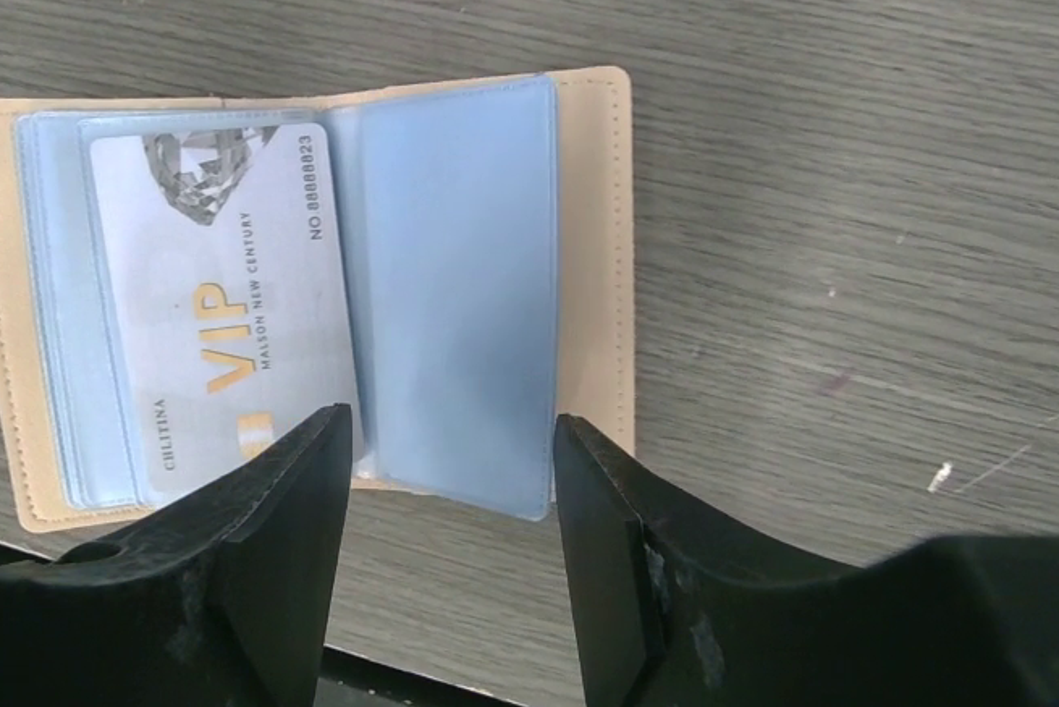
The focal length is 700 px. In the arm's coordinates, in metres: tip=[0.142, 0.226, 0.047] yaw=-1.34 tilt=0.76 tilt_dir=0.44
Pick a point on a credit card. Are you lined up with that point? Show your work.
Credit card: pixel (217, 319)
Spot straight below the gripper: (459, 414)
Error right in the image ≈ -0.057 m
Error up in the image ≈ 0.022 m
Image right, in the arm's axes = (cos(yaw), sin(yaw)) = (cos(-1.34), sin(-1.34)) = (0.229, -0.973)
Image up, in the arm's axes = (-sin(yaw), cos(yaw)) = (0.973, 0.229)
Move = error right × image right + error up × image up = -0.057 × (0.229, -0.973) + 0.022 × (0.973, 0.229) = (0.008, 0.060) m
Goal = tip + move = (0.142, 0.226) + (0.008, 0.060) = (0.150, 0.286) m
Distance to move = √(0.008² + 0.060²) = 0.061 m
Lined up (within 0.02 m)? 0.061 ≥ 0.02, so no
